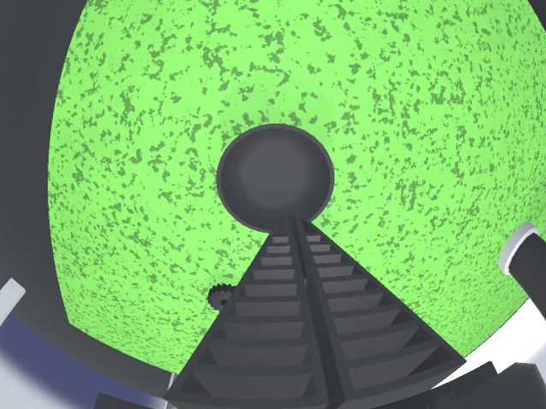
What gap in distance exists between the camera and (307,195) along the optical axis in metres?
0.180

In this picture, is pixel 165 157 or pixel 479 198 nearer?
pixel 165 157

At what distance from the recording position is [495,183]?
0.603 feet

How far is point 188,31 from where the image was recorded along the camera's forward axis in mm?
128

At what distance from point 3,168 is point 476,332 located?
2605mm

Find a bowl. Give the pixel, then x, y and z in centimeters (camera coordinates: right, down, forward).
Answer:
(274, 175), at (0.1, -2.1, 17.6)

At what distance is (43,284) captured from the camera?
1464 mm

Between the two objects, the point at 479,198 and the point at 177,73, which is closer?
the point at 177,73

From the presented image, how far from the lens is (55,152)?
0.528 ft

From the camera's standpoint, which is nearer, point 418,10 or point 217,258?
point 418,10

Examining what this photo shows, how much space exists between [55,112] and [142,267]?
0.186 meters

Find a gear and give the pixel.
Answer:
[218, 295]

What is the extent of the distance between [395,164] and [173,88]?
0.596 ft

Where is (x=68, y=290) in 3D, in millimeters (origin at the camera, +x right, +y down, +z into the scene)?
(-313, 133, 253)

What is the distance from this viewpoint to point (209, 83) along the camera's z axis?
147mm

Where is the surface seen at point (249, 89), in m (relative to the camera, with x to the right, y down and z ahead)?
(-0.016, -0.080, 0.150)

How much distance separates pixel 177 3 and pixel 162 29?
0.073ft

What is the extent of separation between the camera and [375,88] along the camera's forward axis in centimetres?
14.9

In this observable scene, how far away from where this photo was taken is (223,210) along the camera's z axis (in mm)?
193
